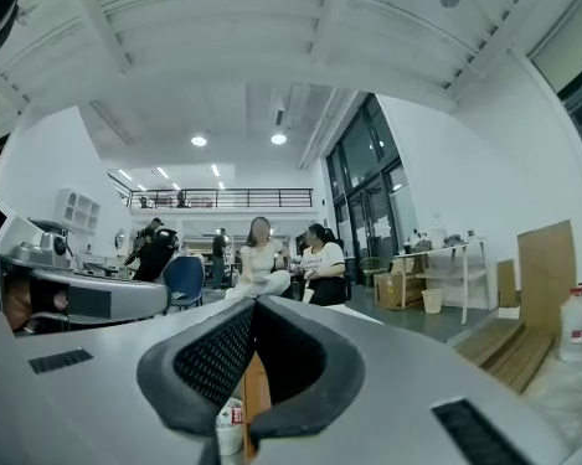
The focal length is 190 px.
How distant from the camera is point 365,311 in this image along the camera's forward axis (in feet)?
8.513

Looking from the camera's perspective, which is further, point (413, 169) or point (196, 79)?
point (413, 169)

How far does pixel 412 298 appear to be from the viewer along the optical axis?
2.501 metres

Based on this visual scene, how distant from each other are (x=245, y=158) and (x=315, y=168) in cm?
288.0

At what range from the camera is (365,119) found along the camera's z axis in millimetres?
4168

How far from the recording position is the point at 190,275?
1759 mm

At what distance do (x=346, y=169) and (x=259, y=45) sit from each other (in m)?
5.012

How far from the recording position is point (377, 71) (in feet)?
4.765

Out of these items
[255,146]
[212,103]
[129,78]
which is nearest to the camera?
[129,78]

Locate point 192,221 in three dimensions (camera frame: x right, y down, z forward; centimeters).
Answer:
(-354.0, -32.4, 620.9)

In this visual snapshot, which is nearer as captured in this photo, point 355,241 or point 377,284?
point 377,284

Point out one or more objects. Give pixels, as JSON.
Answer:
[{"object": "wooden cabinet", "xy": [256, 385]}]

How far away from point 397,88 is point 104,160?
9.521 meters

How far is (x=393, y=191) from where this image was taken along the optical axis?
3.825 m

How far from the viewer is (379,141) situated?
4.022 meters

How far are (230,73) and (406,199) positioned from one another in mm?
3704

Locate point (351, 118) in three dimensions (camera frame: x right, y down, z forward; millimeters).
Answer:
(1874, -3216, 4757)

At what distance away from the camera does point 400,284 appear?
2528mm
